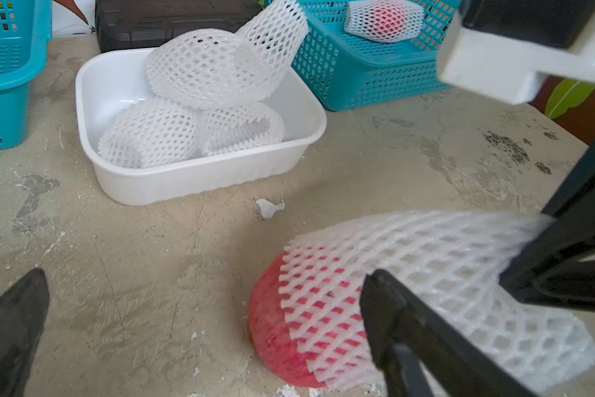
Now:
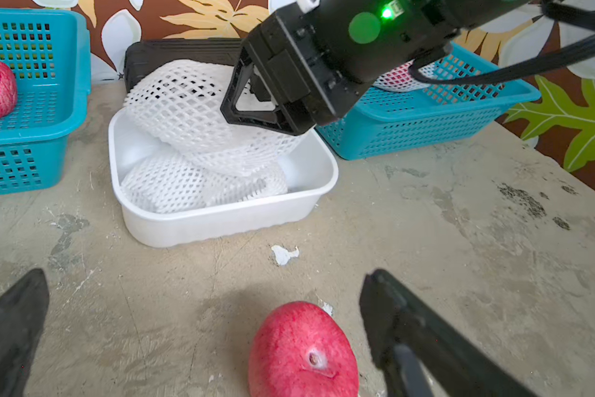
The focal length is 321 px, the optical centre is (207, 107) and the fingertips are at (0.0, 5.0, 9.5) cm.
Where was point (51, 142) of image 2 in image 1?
[7, 93]
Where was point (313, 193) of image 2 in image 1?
[301, 143]
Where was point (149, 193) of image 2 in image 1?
[135, 143]
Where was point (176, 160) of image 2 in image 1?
[164, 105]
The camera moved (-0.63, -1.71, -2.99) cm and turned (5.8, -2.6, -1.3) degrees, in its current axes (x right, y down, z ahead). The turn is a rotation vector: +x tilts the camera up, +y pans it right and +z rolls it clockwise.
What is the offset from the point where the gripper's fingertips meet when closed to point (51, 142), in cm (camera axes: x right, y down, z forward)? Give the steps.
Match in image 1: (7, 93)
Lens distortion: small
Corrected for the turn = (7, 93) rotated by (-5.8, 2.6, 1.3) degrees = (27, 121)
Shift in x = 27 - 51 = -24 px
Pixels from centre = 27 - 207 = -180 px
Depth = (focal length · move right - pixels from centre · move ahead) / shift = (321 · (-0.63) - (-180) · (-2.99)) / (-24) = (-202.23 - 538.2) / (-24) = -740.43 / (-24) = 30.9 cm
Right of the camera ≈ -15.0 cm
Down from the camera ≈ 3.2 cm
From the fingertips = (right, down, depth) - fingertips = (-15.0, 3.2, 30.9) - (0.0, 5.0, 9.5) = (-15.0, -1.8, 21.4) cm
Is that point where the fingertips would close? no
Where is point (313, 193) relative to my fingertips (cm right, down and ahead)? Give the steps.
Match in image 1: (301, 143)
Lens distortion: small, but non-square pixels can throw off triangulation
Estimated depth ≈ 32.0 cm
Right of the camera ≈ 10.6 cm
Down from the camera ≈ 8.0 cm
From the fingertips = (right, down, depth) - fingertips = (10.6, 8.0, 32.0) - (0.0, 5.0, 9.5) = (10.6, 3.0, 22.5) cm
Is that point where the fingertips would close? no
